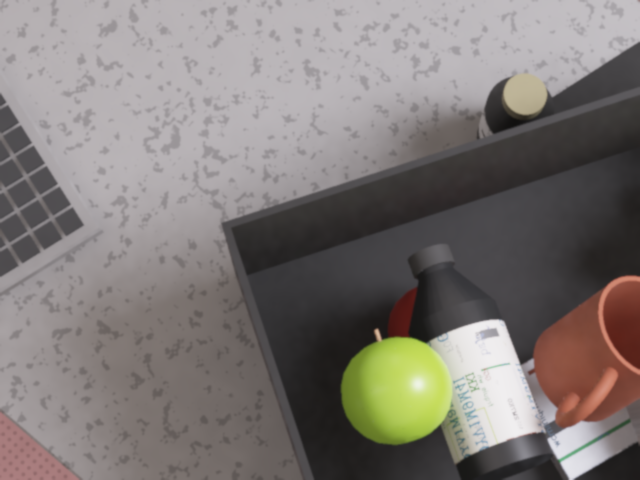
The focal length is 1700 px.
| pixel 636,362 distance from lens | 116.4 cm |
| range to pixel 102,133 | 130.3 cm |
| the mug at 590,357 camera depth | 109.9 cm |
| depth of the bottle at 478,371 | 111.5 cm |
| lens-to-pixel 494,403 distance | 110.8 cm |
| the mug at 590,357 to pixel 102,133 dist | 42.8 cm |
